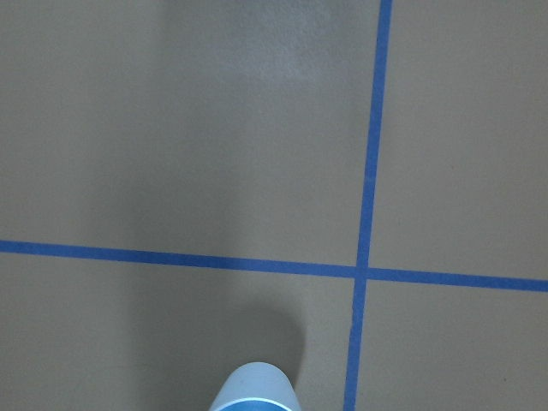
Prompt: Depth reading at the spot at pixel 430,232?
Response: About 32.9 centimetres

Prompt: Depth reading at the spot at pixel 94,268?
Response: About 32.6 centimetres

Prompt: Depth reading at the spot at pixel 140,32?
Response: About 32.6 centimetres

